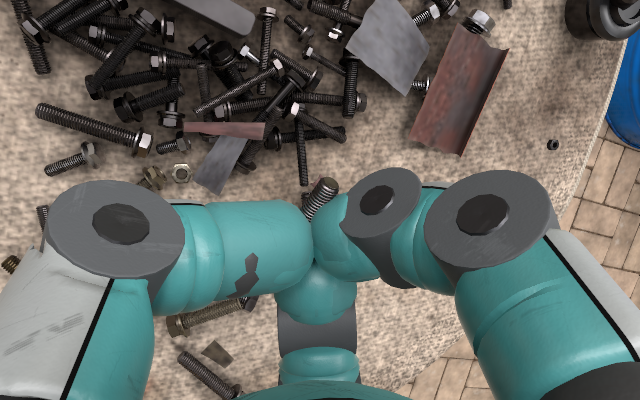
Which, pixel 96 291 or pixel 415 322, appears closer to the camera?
pixel 96 291

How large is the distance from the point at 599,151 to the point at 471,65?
59.12 inches

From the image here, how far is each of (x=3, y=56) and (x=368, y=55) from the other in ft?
0.569

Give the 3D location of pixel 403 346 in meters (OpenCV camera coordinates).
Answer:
(0.058, 0.102, 0.309)

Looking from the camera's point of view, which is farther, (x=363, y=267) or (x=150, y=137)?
(x=150, y=137)

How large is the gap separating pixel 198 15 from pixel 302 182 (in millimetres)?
96

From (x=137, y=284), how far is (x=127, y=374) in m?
0.015

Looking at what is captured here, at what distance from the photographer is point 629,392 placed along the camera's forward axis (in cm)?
5.2

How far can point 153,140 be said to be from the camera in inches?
8.99

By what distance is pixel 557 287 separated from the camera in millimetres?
64

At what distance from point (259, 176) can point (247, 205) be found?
15.0cm

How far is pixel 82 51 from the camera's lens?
21.0 centimetres

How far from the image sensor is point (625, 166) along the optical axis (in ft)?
5.062

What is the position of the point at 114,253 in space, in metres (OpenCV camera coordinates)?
(-0.034, 0.009, 0.074)

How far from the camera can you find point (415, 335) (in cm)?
31.0

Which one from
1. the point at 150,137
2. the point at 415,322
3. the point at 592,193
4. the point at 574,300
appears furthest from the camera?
the point at 592,193

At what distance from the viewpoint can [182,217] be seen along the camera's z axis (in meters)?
0.087

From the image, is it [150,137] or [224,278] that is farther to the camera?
[150,137]

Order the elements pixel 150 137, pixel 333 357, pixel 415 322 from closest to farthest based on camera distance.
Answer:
pixel 333 357, pixel 150 137, pixel 415 322

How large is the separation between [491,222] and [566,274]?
1.6 centimetres

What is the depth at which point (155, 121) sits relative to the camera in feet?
0.743

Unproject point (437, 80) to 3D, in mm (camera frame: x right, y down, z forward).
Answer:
(67, -68, 254)

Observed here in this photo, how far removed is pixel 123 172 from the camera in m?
0.228
